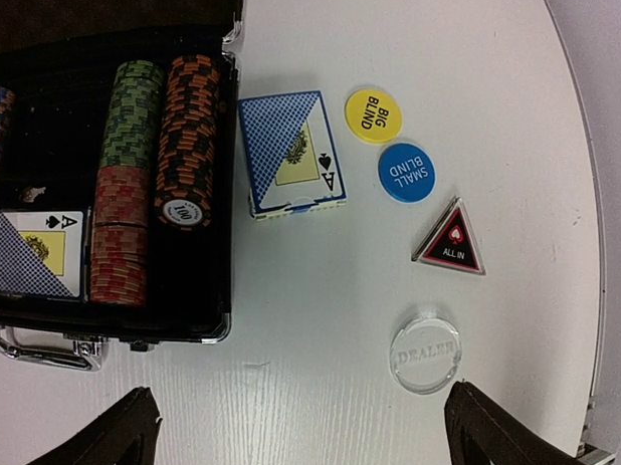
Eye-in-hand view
I'd like the distance from the camera to the blue disc @ 405,172. Give it in inches.
=> 10.7 inches
Estimate the true distance between the blue disc @ 405,172 and the yellow disc @ 374,114. Give it in inches.
=> 2.2 inches
At what distance from the camera does the case @ 227,196 appear in inches?
=> 8.7 inches
Depth check: which is nearer the camera, point 293,437 or point 450,125?
=> point 293,437
Is the yellow disc @ 374,114 further back in the scene than point 243,341? Yes or no?
=> yes
what depth is the dark triangular button @ 450,239 at
Give it in inches.
=> 10.6 inches
